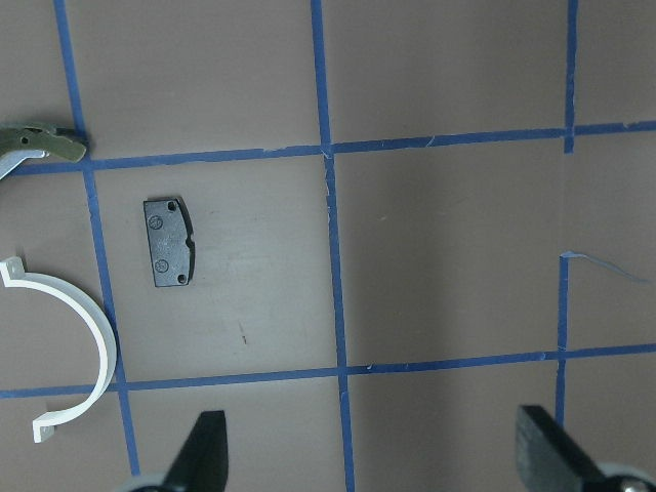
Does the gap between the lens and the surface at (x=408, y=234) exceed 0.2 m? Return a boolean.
true

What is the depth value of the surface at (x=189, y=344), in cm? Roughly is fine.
About 51 cm.

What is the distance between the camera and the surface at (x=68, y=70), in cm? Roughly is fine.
The depth is 45 cm.

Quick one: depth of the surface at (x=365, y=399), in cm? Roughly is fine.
Its depth is about 53 cm.

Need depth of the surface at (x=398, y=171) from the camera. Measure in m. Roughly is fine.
Roughly 0.48 m from the viewpoint.

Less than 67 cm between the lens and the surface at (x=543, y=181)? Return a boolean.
true

